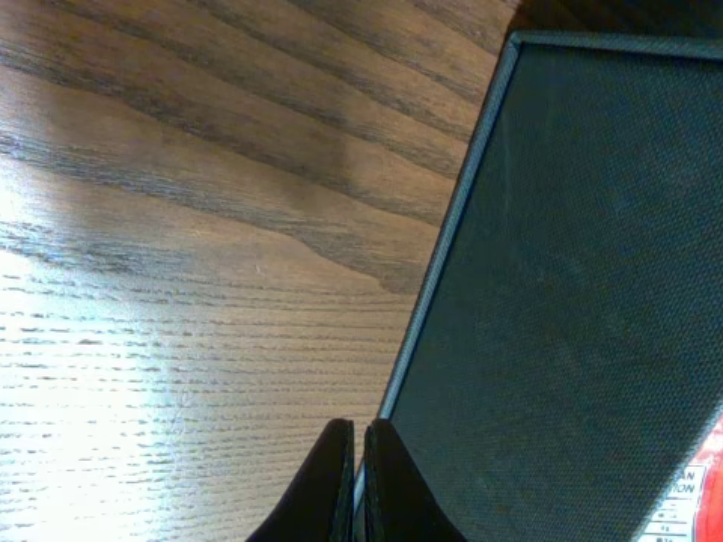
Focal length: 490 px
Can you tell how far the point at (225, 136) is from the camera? It's 10.6 cm away.
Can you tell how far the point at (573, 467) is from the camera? It's 10.5 cm away.
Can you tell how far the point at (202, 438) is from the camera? It's 14.2 cm away.
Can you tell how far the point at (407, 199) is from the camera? It's 13.6 cm away.
